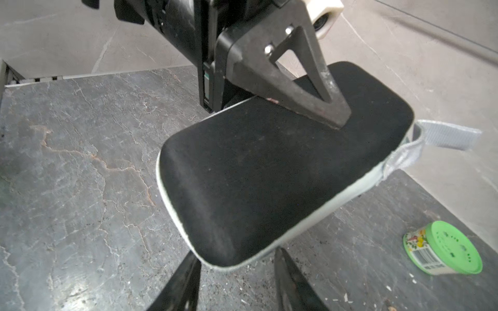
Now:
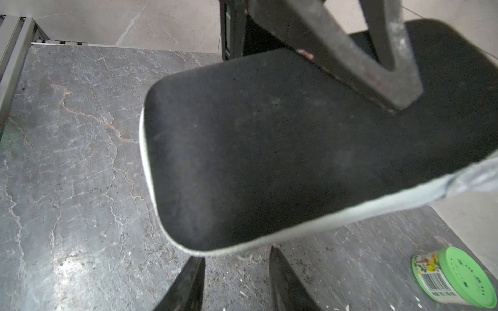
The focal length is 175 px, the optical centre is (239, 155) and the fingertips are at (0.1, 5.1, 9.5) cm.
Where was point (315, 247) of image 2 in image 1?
[309, 242]
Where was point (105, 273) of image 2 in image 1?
[106, 306]
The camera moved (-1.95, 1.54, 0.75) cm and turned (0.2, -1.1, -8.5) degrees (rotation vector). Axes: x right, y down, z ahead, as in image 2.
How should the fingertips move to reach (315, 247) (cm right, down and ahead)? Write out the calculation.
In image 1: (309, 242)
Lens distortion: small, but non-square pixels can throw off triangulation
Estimated depth ≈ 26.3 cm
Right of the camera ≈ 11.4 cm
Down from the camera ≈ 12.9 cm
Offset = (right, down, depth) - fingertips = (11.4, 12.9, 26.3) - (0.1, 5.1, 9.5) = (11.3, 7.8, 16.8) cm
Between the fingers? no
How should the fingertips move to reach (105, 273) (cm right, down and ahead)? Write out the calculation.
In image 1: (106, 306)
Lens distortion: small, but non-square pixels can throw off triangulation
Estimated depth ≈ 18.5 cm
Right of the camera ≈ -14.3 cm
Down from the camera ≈ 11.6 cm
Offset = (right, down, depth) - fingertips = (-14.3, 11.6, 18.5) - (0.1, 5.1, 9.5) = (-14.4, 6.5, 9.0) cm
Between the fingers? no
